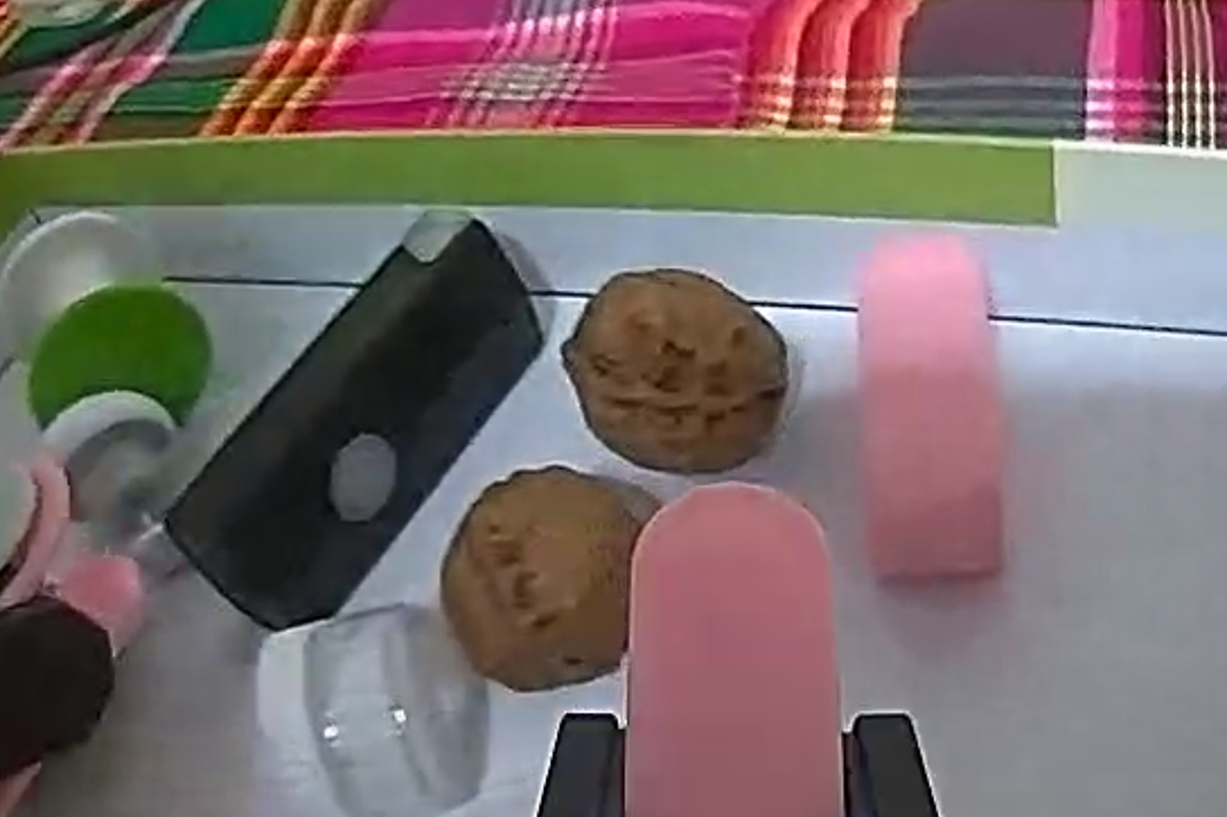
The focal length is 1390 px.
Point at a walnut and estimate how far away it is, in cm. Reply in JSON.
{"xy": [684, 378], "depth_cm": 18.7}
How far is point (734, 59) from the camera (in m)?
0.274
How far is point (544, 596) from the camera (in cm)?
16.9
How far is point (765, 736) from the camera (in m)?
0.108
